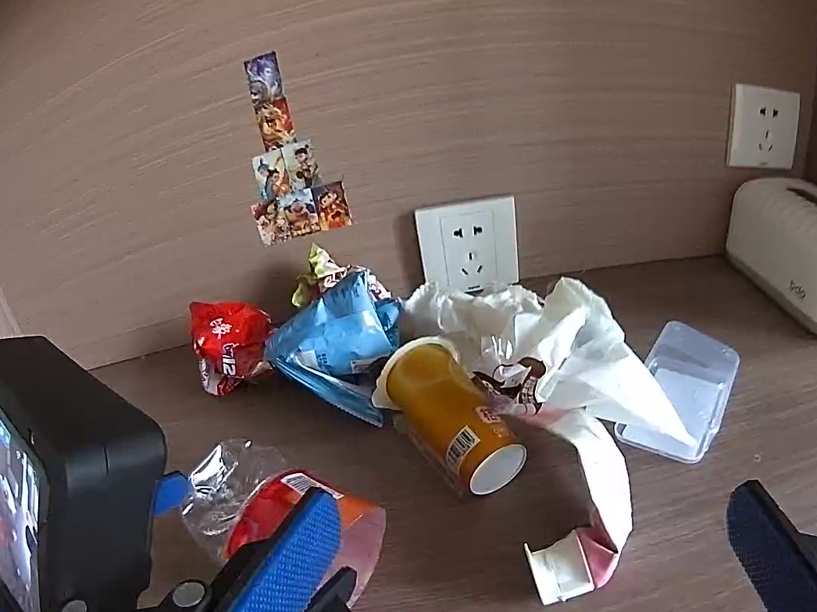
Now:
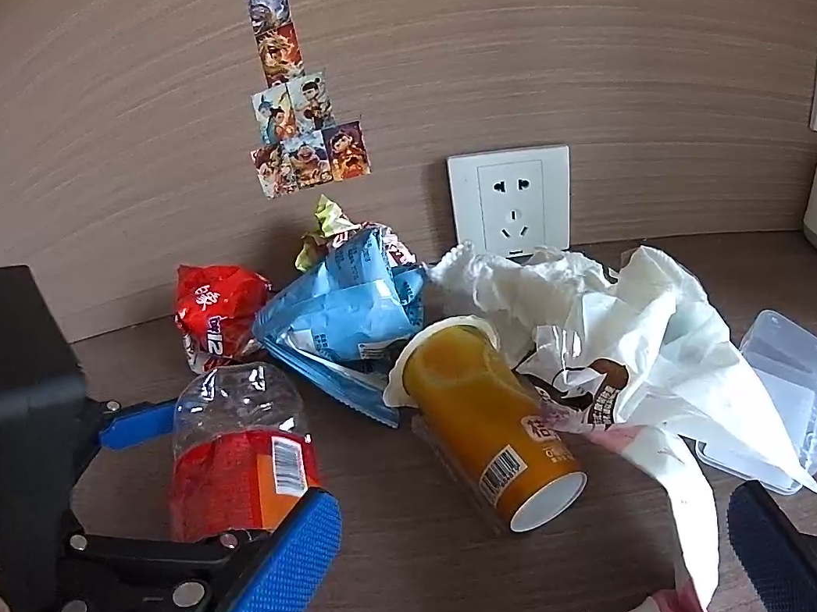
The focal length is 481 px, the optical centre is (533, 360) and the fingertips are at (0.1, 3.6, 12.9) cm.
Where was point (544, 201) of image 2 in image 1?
[496, 244]
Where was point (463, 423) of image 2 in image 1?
[432, 415]
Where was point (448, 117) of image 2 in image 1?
[416, 176]
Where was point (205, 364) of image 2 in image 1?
[217, 385]
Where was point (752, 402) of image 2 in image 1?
[639, 384]
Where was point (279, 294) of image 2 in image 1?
[285, 324]
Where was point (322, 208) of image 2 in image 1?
[313, 254]
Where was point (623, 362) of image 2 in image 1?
[541, 359]
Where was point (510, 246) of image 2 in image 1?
[468, 281]
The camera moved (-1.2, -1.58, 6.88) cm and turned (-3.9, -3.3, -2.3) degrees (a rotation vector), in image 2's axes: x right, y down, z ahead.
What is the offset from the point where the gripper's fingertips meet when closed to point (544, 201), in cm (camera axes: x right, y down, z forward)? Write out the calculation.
In image 1: (496, 244)
Lens distortion: too large to triangulate
Estimated depth ~ 33.3 cm
Right of the camera ~ 0.8 cm
Down from the camera ~ -11.4 cm
From the fingertips = (right, down, depth) - fingertips = (0.8, -11.4, 33.3) - (0.1, 3.6, 12.9) = (0.7, -15.0, 20.4) cm
Would the fingertips close on that exact spot? no
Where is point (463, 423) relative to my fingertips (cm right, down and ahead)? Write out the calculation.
In image 1: (432, 415)
Lens distortion: small
Without the rotation = (432, 415) rotated by (3.9, 3.3, 2.3) degrees = (460, 378)
Shift in y = 378 - 423 = -45 px
Pixels from centre = 378 - 360 = 18 px
Depth = (focal length * move down - pixels from centre * move ahead) / shift = (481 * (-1.58) - 18 * 6.88) / (-45) = (-759.98 - 123.84) / (-45) = -883.82 / (-45) = 19.6 cm
Right of the camera = (x - centre x) * depth / focal length = (463 - 533) * 19.6 / 481 = -2.9 cm
Down from the camera = (y - centre y) * depth / focal length = (423 - 360) * 19.6 / 481 = 2.6 cm
From the fingertips = (right, down, depth) - fingertips = (-2.9, 2.6, 19.6) - (0.1, 3.6, 12.9) = (-3.0, -1.0, 6.7) cm
Would the fingertips close on that exact spot? no
